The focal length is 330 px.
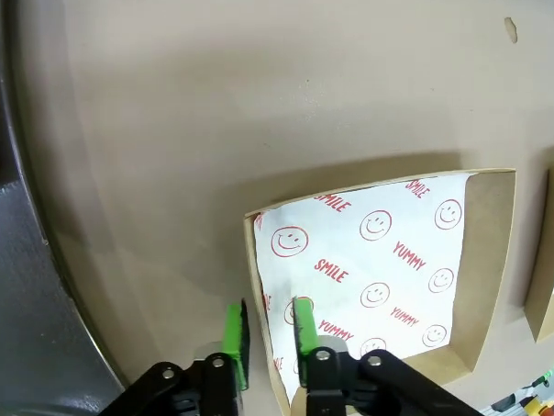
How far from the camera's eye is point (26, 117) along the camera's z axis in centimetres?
12.9

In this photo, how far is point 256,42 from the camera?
0.14 m

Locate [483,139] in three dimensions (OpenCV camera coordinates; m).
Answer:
(0.118, -0.040, 0.162)

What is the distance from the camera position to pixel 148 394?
0.08m

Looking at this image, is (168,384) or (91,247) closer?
(168,384)

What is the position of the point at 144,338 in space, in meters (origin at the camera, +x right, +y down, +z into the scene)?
(-0.080, 0.078, 0.178)

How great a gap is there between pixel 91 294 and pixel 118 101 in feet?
0.35

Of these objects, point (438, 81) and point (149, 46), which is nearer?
point (149, 46)

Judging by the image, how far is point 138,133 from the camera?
0.14 metres

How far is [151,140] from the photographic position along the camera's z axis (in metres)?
0.14

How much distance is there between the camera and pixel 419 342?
201 millimetres

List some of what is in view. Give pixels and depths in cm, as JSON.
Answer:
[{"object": "empty lined box", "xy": [374, 264], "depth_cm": 17.6}, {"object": "dark tray", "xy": [27, 339], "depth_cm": 16.5}]

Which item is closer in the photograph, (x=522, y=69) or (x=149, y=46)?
(x=149, y=46)

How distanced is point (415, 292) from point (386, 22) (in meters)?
0.15

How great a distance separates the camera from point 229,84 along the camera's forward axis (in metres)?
0.14

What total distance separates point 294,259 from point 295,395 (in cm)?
9.7

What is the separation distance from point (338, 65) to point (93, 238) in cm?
14.8

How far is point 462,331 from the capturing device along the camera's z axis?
190 millimetres
